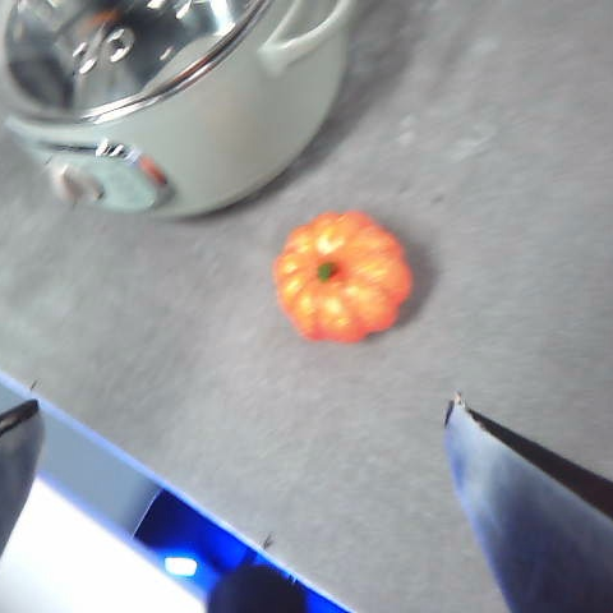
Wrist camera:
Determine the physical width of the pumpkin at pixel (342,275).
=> Roughly 0.079 meters.
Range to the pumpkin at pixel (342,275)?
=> Roughly 0.336 meters.
